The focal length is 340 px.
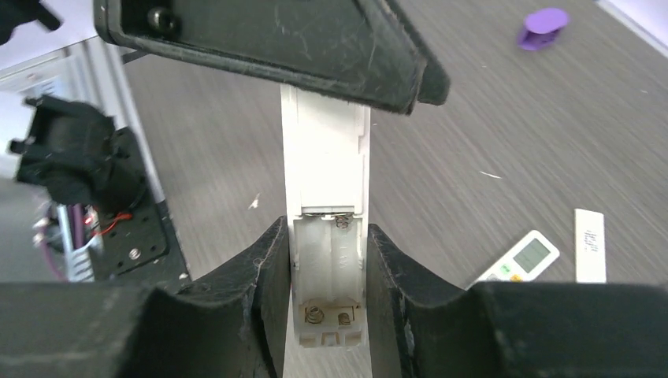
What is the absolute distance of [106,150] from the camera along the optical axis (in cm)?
34.0

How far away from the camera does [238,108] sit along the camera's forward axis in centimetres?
48.1

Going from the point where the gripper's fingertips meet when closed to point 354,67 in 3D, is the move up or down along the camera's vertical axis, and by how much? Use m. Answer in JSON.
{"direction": "up", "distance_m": 0.048}

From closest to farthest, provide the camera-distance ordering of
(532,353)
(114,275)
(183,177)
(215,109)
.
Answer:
(532,353)
(114,275)
(183,177)
(215,109)

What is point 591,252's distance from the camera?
371 mm

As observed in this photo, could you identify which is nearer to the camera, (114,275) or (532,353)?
(532,353)

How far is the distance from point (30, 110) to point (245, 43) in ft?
1.077

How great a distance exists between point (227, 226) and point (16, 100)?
22.3 centimetres

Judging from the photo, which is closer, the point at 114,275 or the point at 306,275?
the point at 306,275

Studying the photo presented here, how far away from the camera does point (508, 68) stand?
485mm

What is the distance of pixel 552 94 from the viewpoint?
1.516ft

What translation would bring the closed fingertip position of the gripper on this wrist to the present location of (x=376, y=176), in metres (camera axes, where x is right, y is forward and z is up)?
(0.053, 0.277, 0.034)

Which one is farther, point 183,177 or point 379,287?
point 183,177

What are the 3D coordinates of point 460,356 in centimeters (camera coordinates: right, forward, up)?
(1.7, 4.6, -2.3)

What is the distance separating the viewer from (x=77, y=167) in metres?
0.308

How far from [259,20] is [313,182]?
2.22 inches

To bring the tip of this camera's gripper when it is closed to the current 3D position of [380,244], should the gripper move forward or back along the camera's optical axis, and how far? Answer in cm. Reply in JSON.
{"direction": "back", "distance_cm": 3.8}

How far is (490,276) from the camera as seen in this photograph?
0.352 metres

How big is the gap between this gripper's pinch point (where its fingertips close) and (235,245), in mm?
280

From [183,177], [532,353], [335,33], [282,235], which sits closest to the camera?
[532,353]

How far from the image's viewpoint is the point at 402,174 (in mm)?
426

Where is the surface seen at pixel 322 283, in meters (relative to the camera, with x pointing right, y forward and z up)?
(-0.005, 0.135, -0.037)

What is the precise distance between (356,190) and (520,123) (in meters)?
0.407

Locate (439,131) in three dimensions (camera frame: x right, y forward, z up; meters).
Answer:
(0.137, 0.448, 0.077)

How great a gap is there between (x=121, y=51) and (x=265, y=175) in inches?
13.48

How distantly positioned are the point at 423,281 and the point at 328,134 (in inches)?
2.45

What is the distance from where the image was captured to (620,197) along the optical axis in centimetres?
39.8
